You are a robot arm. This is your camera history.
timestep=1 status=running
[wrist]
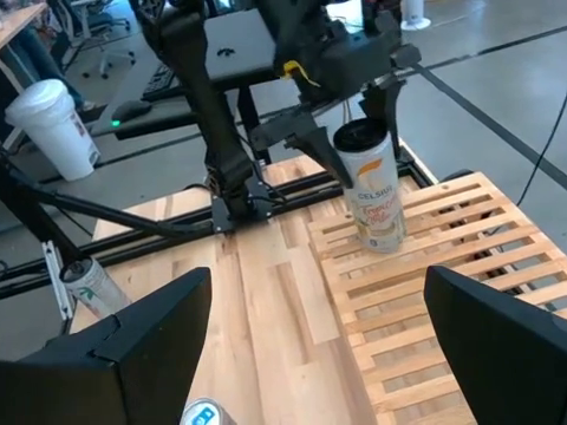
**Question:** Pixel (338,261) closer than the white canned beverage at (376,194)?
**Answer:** No.

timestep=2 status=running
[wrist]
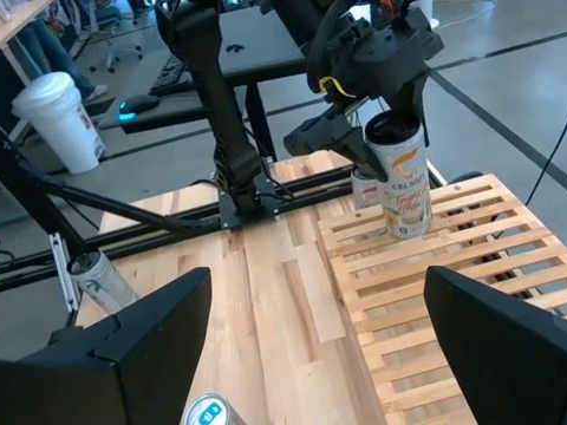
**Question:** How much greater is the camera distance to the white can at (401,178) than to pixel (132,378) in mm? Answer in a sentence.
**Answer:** The distance from the camera to the white can at (401,178) exceeds that to pixel (132,378) by 335 mm.

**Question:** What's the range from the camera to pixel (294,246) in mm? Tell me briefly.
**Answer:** Pixel (294,246) sits 728 mm from the camera.

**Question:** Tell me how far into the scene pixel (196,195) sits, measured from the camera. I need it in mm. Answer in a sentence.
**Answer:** From the viewpoint of this photo, pixel (196,195) is 908 mm away.

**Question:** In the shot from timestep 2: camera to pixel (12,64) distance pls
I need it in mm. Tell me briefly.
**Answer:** Looking through the camera, pixel (12,64) is about 3045 mm away.

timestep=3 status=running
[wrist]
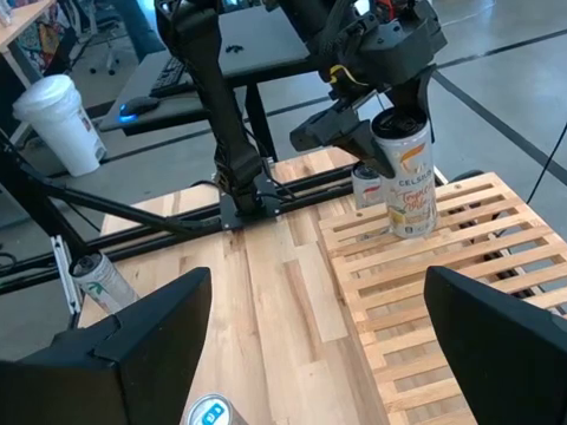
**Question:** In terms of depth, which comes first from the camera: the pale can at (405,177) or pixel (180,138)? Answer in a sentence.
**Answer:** Of the pale can at (405,177) and pixel (180,138), the one in front from the camera's view is the pale can at (405,177).

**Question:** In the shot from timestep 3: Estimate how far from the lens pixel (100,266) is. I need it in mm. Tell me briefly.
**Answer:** The distance from the camera to pixel (100,266) is 582 mm.

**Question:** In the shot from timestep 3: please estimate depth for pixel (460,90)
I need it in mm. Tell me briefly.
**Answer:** Pixel (460,90) sits 2617 mm from the camera.

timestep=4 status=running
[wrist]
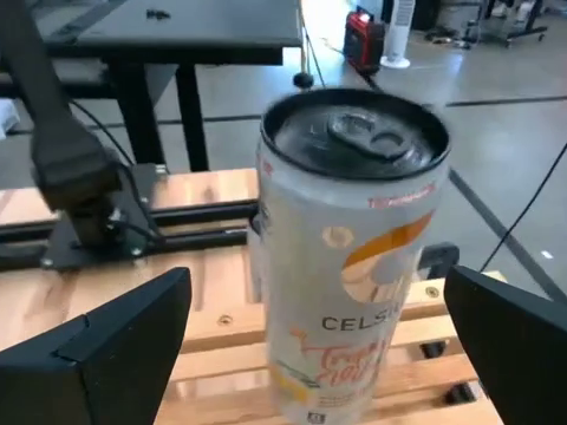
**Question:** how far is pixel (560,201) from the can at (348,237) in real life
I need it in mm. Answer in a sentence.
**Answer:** Pixel (560,201) lies at a distance from the can at (348,237) of about 2367 mm.

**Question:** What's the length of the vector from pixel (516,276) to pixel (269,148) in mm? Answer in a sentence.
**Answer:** Pixel (269,148) lies at a distance from pixel (516,276) of about 1791 mm.

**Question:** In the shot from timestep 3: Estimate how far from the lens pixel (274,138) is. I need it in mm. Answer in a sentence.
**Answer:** Seen from the camera, pixel (274,138) lies at a depth of 2612 mm.

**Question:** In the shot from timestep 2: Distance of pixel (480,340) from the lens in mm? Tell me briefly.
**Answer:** The distance from the camera to pixel (480,340) is 81 mm.

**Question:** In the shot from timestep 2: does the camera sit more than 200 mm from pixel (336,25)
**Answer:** Yes.

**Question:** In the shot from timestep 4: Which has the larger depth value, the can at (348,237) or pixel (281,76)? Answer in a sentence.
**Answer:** Measured from the camera, the farther of the can at (348,237) and pixel (281,76) is pixel (281,76).

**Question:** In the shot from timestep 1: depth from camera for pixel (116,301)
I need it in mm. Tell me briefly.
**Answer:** The distance from the camera to pixel (116,301) is 624 mm.

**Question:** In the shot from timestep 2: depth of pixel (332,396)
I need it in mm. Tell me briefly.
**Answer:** Along the camera's viewing axis, pixel (332,396) is 512 mm out.

